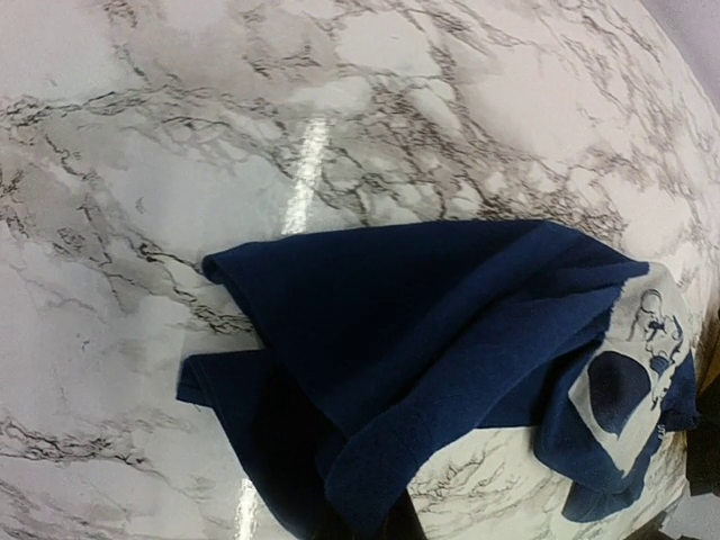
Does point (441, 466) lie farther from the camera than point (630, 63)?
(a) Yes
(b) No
(b) No
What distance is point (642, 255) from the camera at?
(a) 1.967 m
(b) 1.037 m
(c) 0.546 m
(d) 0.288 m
(d) 0.288 m
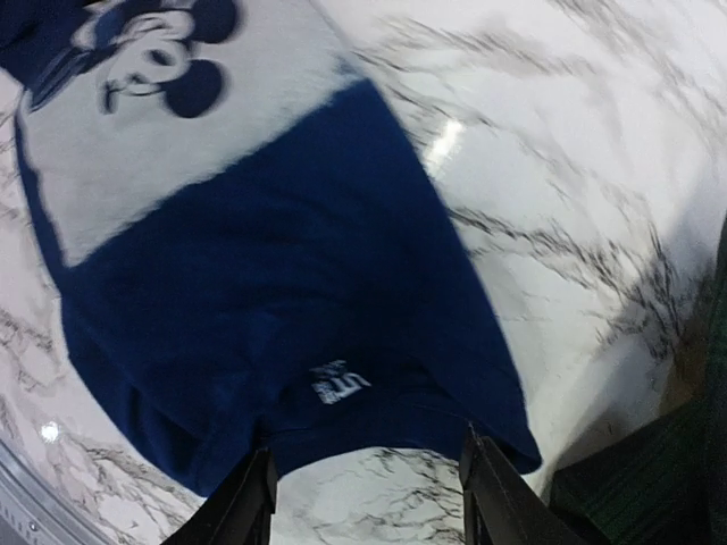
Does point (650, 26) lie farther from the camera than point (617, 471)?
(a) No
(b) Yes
(b) Yes
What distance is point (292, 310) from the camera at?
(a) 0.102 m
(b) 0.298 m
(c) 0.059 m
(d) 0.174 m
(d) 0.174 m
